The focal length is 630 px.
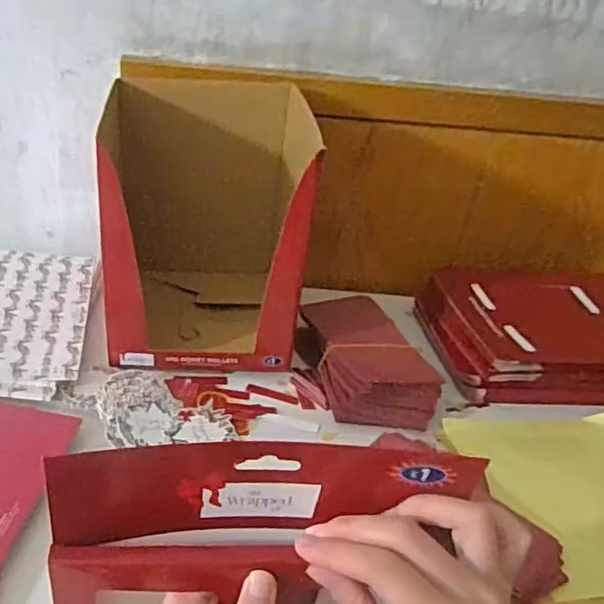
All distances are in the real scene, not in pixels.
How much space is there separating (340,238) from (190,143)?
24.7cm

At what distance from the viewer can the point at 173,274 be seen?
806 mm

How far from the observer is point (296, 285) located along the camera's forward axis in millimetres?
653

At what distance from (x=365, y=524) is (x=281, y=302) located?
400 millimetres

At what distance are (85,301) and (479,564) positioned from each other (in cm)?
58.9

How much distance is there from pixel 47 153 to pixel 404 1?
456 mm

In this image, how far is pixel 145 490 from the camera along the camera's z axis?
27.1 cm

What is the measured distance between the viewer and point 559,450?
688mm

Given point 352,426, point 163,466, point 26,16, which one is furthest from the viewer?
point 26,16

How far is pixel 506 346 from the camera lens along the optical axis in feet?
2.436

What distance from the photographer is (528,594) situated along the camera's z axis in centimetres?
49.3

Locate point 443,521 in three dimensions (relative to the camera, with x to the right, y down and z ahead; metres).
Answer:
(0.061, 0.097, 0.275)

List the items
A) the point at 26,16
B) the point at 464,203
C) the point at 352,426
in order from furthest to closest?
the point at 464,203 > the point at 26,16 > the point at 352,426

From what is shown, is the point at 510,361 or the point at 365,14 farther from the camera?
the point at 365,14

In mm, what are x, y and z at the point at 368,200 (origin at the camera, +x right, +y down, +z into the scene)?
(81, -125, 895)

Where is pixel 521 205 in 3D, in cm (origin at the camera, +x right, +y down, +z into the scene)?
(28.7, -11.8, 94.3)

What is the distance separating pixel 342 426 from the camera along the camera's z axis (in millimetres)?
658

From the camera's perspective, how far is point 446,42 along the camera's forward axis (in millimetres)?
841

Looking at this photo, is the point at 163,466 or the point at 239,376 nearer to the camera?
the point at 163,466

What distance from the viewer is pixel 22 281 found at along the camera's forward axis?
29.79 inches

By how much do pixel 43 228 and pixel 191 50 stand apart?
293 mm

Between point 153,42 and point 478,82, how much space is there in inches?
15.51
